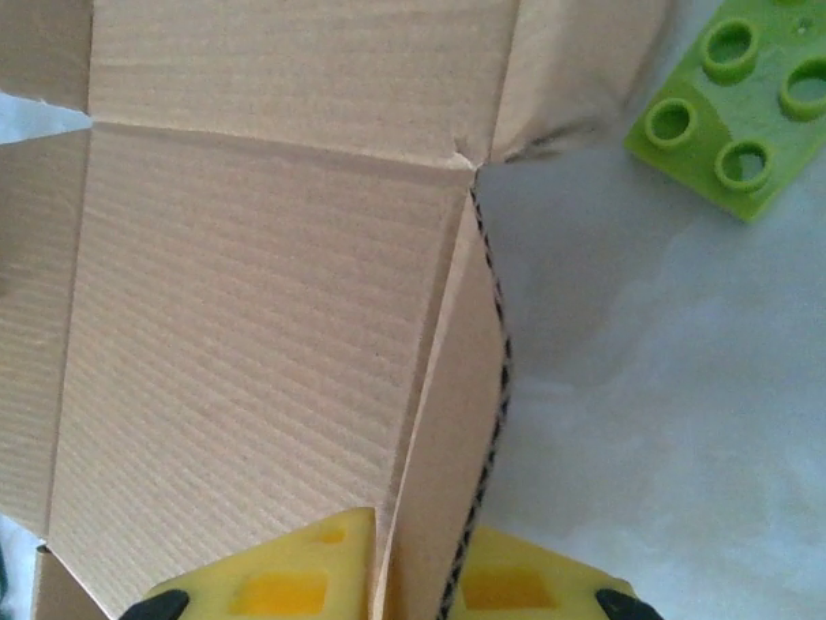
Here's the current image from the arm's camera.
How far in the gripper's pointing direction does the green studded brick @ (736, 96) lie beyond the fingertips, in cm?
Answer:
4.4
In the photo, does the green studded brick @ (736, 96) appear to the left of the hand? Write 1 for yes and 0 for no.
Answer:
0
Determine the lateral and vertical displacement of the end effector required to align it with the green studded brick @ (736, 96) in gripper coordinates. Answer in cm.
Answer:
6.7 to the right and 6.9 up
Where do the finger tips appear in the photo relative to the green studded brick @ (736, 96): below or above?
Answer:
below
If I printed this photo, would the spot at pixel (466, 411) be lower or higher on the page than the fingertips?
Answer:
higher
